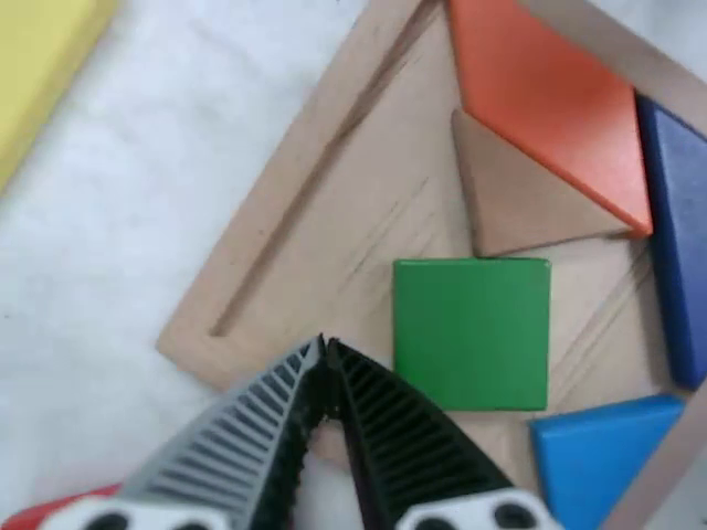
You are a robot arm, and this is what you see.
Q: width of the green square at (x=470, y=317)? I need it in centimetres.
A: 3.5 cm
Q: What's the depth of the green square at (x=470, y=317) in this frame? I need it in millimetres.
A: 115 mm
